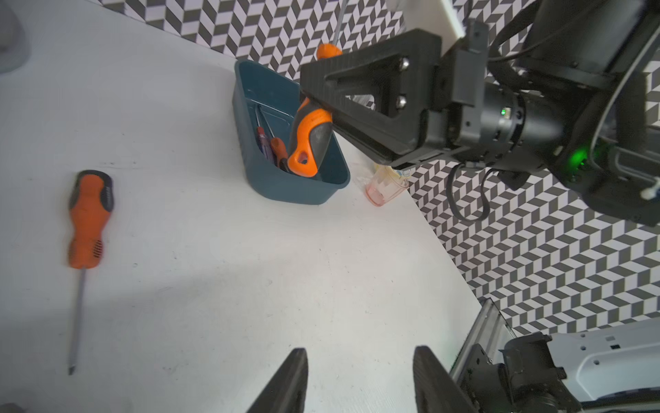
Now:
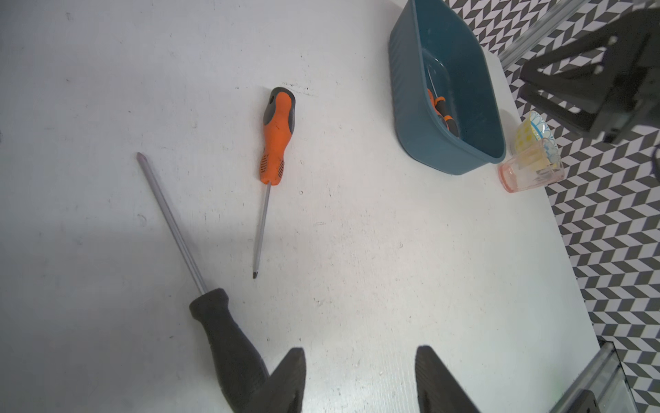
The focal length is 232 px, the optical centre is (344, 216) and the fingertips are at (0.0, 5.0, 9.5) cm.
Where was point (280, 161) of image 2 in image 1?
[95, 242]
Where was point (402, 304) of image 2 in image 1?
[278, 337]
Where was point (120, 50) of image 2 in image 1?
out of view
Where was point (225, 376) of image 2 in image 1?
out of view
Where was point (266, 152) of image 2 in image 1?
[75, 237]
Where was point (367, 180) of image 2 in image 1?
[221, 231]
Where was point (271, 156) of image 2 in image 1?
[79, 240]
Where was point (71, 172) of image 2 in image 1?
out of view
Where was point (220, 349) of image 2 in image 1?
out of view
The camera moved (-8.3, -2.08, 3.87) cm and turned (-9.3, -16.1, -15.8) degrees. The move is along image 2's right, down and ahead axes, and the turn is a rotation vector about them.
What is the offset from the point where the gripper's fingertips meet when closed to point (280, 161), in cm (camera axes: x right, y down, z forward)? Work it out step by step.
Same point in image 1: (95, 242)
Lens distortion: small
Without the rotation = (95, 242) rotated by (9.3, 16.1, 15.8) degrees = (208, 155)
Disparity in x = 208 - 280 = -72 px
Pixels from centre = 208 - 344 = -136 px
Depth = (focal length * move right - pixels from centre * move ahead) / disparity = (232 * (-8.3) - (-136) * 3.87) / (-72) = (-1925.6 - (-526.32)) / (-72) = -1399.28 / (-72) = 19.4 cm
Right of the camera ~ -5.4 cm
Down from the camera ~ -4.3 cm
Offset = (right, down, depth) - fingertips = (-5.4, -4.3, 19.4) - (0.0, 5.0, 9.5) = (-5.4, -9.3, 9.9) cm
If I closed now, would that point be between the fingertips? no
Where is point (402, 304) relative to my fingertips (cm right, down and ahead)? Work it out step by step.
Same point in image 1: (278, 337)
Lens distortion: small
Without the rotation = (278, 337) rotated by (9.3, 16.1, 15.8) degrees = (324, 277)
Disparity in x = 324 - 402 = -78 px
Pixels from centre = 324 - 344 = -20 px
Depth = (focal length * move right - pixels from centre * move ahead) / disparity = (232 * (-8.3) - (-20) * 3.87) / (-78) = (-1925.6 - (-77.4)) / (-78) = -1848.2 / (-78) = 23.7 cm
Right of the camera ~ 5.9 cm
Down from the camera ~ 8.4 cm
Offset = (right, down, depth) - fingertips = (5.9, 8.4, 23.7) - (0.0, 5.0, 9.5) = (5.9, 3.4, 14.2) cm
If I closed now, would that point be between the fingertips? no
